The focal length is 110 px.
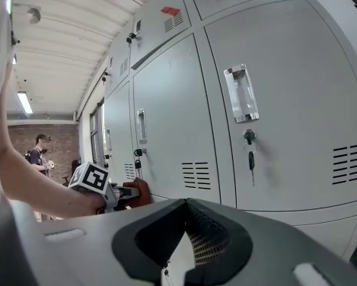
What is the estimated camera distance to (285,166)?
139 millimetres

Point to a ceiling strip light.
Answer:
[23,103]

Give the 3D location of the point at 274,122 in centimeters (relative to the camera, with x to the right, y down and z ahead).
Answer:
(15.3, -3.4, 14.8)

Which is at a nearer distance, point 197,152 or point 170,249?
point 170,249

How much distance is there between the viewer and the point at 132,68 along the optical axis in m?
0.392

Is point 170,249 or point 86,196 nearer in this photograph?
point 170,249

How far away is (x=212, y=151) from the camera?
218mm

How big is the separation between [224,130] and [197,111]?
0.225 ft

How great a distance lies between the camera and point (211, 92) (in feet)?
0.691

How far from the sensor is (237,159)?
0.621 feet

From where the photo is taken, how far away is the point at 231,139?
0.636ft

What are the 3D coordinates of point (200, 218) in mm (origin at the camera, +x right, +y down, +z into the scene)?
(17, 60, 80)

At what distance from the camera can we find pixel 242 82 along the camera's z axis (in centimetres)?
17.3

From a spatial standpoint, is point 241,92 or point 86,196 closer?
point 241,92

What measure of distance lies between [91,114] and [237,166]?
183.05 inches

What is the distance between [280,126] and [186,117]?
0.593 ft

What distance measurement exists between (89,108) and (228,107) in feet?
14.273

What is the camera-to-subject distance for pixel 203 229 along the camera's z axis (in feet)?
0.248
